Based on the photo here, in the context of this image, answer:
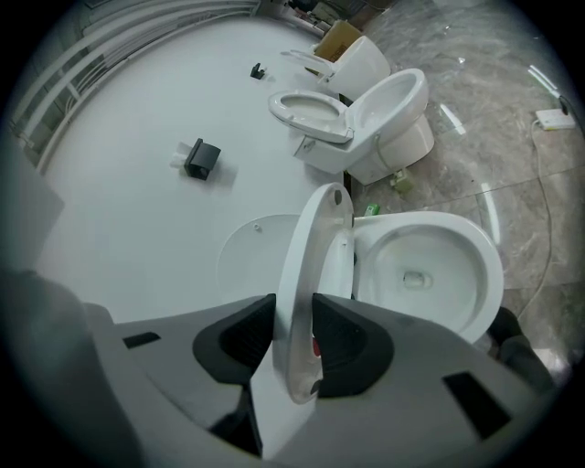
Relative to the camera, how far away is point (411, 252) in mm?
401

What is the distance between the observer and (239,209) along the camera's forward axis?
0.709m

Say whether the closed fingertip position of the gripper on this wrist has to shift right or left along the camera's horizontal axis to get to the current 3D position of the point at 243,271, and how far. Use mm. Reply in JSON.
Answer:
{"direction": "left", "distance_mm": 149}

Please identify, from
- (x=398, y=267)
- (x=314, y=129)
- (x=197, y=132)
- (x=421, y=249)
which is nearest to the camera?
(x=421, y=249)

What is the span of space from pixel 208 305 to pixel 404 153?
1330 mm

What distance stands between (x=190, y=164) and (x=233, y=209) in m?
0.314

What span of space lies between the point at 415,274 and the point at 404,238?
0.677 feet

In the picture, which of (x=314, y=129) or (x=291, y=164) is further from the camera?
(x=291, y=164)

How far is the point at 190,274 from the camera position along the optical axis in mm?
562

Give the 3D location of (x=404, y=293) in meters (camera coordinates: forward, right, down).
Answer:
(0.447, 0.450, 0.257)

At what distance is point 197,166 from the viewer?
55.7 centimetres

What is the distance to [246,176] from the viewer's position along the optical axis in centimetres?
74.5

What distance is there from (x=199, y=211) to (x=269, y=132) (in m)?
0.715

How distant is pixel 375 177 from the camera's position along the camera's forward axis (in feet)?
2.836

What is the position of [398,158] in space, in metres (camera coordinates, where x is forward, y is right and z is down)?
(0.630, 0.604, -0.424)

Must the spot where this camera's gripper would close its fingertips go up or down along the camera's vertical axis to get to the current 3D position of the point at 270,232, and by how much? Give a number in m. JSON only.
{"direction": "up", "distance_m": 0.049}

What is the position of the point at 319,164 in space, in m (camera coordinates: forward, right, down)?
(0.777, 0.148, -0.409)

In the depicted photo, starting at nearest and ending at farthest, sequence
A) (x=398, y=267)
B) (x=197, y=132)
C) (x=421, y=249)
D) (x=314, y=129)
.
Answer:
1. (x=421, y=249)
2. (x=398, y=267)
3. (x=314, y=129)
4. (x=197, y=132)

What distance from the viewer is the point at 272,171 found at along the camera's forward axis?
82.0 centimetres

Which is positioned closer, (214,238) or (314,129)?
(314,129)

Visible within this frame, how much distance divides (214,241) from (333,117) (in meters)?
0.918

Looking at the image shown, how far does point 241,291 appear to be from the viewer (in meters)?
0.379

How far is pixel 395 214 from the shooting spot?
359mm

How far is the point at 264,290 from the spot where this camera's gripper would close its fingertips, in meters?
0.334

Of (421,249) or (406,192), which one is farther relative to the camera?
(406,192)

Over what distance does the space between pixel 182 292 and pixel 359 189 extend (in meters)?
1.353

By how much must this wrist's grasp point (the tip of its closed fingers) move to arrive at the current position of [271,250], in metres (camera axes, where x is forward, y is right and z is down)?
(0.319, -0.069, 0.009)
